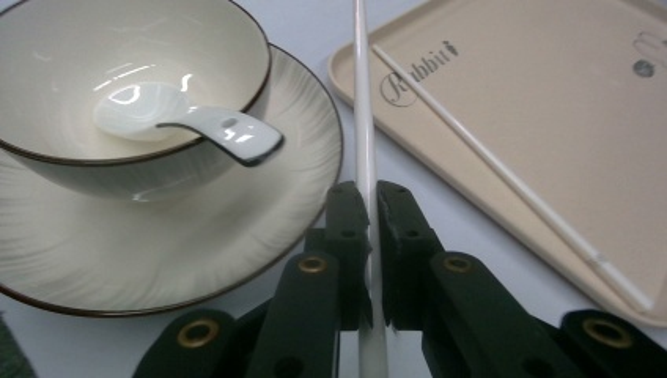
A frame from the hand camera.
Between the point at (x=411, y=166) and the point at (x=175, y=232), the one lying at greater depth is the point at (x=411, y=166).
As the crow flies, the point at (x=175, y=232) to the point at (x=92, y=144) is 5.9 cm.
From where the picture was taken, the point at (x=501, y=263) is about 19.6 cm away.
The point at (x=501, y=263) and the point at (x=27, y=224) sit about 24.5 cm from each other.
The vector from the point at (x=411, y=166) to the point at (x=36, y=181) has a length of 21.0 cm.
